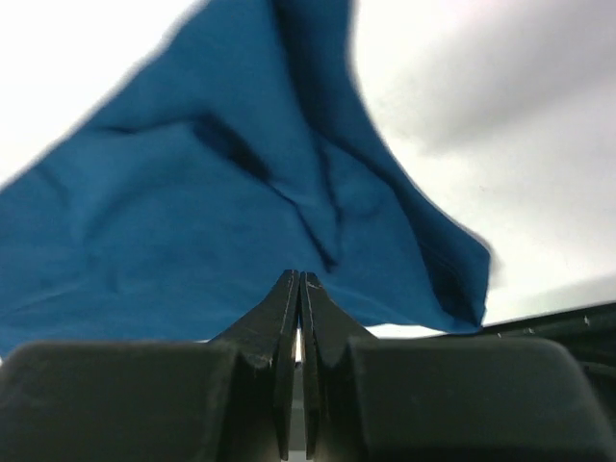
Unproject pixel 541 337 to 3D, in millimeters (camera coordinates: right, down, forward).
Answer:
(137, 63, 218)

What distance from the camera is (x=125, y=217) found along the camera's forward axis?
0.24 meters

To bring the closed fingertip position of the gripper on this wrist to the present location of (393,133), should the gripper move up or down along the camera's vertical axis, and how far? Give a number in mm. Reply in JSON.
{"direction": "up", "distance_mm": 62}

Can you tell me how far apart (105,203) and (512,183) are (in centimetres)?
23.5

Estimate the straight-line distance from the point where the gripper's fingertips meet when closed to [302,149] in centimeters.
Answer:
6.3

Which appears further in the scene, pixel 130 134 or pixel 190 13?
pixel 130 134

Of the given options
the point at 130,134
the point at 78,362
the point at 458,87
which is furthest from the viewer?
the point at 130,134

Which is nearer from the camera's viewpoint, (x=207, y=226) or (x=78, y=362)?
(x=78, y=362)

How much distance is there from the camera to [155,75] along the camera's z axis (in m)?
0.18

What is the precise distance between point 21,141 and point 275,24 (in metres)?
0.20

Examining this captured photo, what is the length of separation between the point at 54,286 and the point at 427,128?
342 millimetres

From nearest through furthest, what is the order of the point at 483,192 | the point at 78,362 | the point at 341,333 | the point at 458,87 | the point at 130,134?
1. the point at 78,362
2. the point at 341,333
3. the point at 458,87
4. the point at 483,192
5. the point at 130,134

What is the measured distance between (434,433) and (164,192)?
0.22m

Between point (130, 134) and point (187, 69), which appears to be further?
point (130, 134)

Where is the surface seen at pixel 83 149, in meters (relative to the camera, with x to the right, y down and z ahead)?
(-0.132, -0.048, 0.223)

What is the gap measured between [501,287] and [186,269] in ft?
0.65

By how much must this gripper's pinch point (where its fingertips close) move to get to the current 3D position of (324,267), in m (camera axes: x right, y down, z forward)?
(0.014, 0.003, 0.073)

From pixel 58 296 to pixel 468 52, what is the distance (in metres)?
0.38

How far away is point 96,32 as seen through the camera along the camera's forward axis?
0.18m

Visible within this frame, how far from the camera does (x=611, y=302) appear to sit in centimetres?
19.0

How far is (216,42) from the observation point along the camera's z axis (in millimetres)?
159

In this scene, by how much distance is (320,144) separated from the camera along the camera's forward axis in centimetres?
17.8

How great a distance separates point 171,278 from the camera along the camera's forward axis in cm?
27.2

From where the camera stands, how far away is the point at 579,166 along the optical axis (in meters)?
0.15

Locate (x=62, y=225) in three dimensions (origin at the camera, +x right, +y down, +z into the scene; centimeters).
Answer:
(-18.1, -0.3, 27.9)

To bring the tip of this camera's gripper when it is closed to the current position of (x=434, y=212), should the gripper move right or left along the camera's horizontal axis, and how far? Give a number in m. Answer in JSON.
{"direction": "right", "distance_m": 0.066}

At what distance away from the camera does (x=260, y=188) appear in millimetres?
199
